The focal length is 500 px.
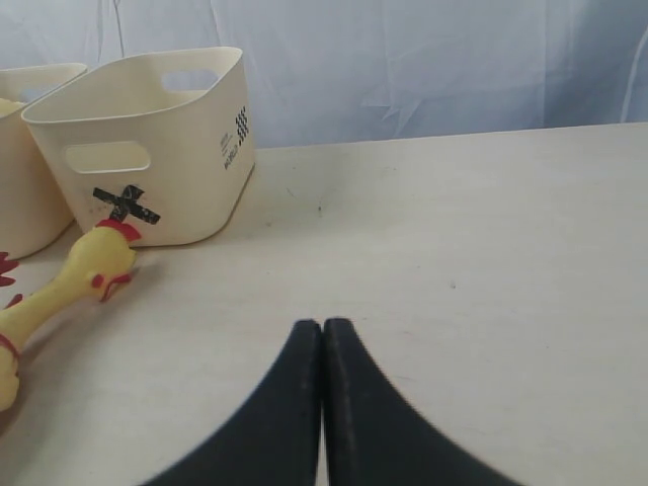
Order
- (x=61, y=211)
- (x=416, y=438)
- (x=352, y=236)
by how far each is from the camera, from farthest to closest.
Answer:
1. (x=61, y=211)
2. (x=352, y=236)
3. (x=416, y=438)

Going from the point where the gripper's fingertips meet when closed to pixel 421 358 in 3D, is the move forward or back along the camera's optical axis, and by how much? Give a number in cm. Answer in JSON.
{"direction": "forward", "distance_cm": 22.9}

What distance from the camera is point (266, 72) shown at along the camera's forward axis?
2.524 feet

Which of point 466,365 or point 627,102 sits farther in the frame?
point 627,102

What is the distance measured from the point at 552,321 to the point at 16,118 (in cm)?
49.7

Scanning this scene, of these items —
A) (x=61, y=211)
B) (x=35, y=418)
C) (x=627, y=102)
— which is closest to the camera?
(x=35, y=418)

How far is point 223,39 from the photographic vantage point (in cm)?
75.2

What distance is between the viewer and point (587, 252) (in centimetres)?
42.6

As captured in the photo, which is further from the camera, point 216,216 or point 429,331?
point 216,216

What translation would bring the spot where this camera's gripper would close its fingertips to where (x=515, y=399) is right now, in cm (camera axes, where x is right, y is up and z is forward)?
(12.1, -7.8, 19.4)

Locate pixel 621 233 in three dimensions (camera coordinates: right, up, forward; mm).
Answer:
(262, -9, 442)

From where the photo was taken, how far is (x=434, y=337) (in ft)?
1.197

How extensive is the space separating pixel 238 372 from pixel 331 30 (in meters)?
0.532

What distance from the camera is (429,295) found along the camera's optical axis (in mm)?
404

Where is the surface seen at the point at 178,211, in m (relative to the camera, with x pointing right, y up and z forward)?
(-0.140, 0.012, 0.489)

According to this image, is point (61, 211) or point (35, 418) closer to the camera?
point (35, 418)

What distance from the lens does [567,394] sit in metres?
0.313

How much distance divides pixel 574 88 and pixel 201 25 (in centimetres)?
54.8

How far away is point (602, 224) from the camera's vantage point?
45.7 cm

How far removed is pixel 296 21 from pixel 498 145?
1.100 feet

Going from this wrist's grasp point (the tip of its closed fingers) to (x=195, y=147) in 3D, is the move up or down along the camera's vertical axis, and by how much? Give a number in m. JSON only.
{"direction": "up", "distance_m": 0.103}

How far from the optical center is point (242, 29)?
2.424 feet

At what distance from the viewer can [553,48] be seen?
0.693 metres

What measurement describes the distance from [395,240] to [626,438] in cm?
24.1

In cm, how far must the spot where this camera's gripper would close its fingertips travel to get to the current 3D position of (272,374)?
3.1

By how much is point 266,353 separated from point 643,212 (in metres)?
0.367

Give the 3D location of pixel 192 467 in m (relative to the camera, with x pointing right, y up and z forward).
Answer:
(-0.016, -0.031, 0.063)
